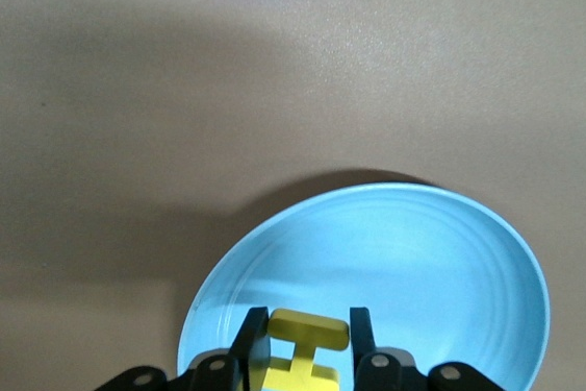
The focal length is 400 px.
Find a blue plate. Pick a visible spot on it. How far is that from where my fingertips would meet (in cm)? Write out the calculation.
Where the fingertips would meet: pixel (308, 327), depth ≈ 16.4 cm
Blue plate: pixel (450, 283), depth ≈ 22.6 cm
Ahead = object depth − fingertip depth = 22.6 − 16.4 = 6.2 cm
Right of the fingertips ≈ 7.5 cm
Down from the fingertips ≈ -0.2 cm
Straight-line distance = √(ahead² + right² + down²) = √(6.2² + 7.5² + (-0.2)²) = 9.7 cm
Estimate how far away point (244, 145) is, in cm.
18.8
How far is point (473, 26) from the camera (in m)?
0.189
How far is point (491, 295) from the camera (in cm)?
23.0
